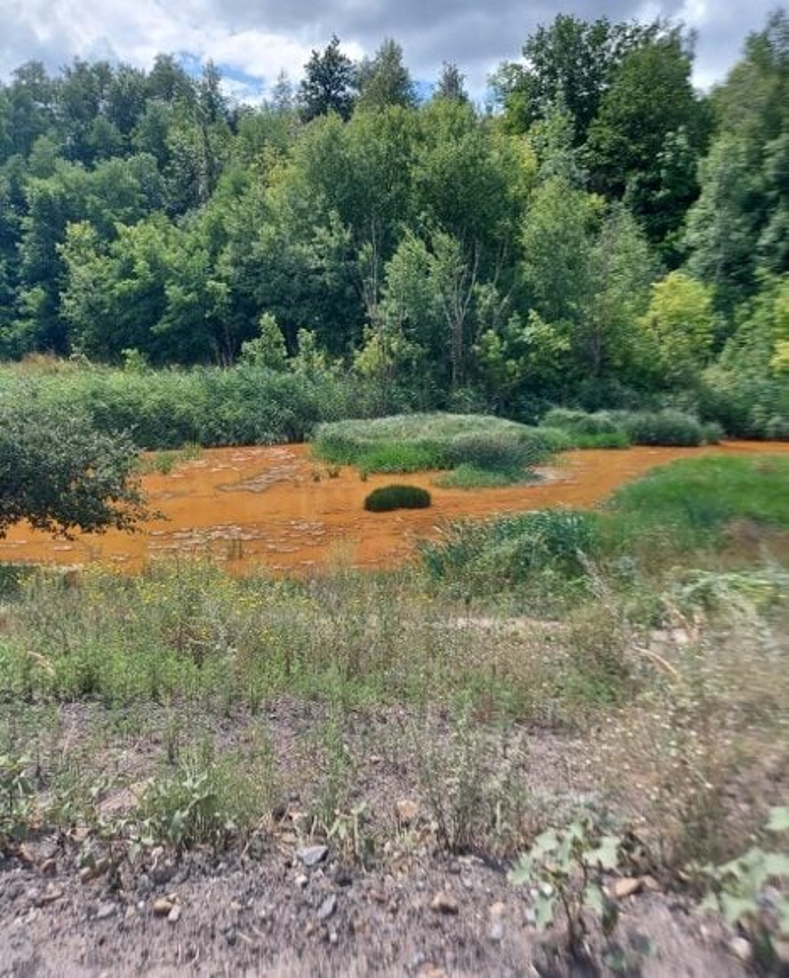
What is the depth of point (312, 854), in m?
3.217
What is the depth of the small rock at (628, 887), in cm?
283.8
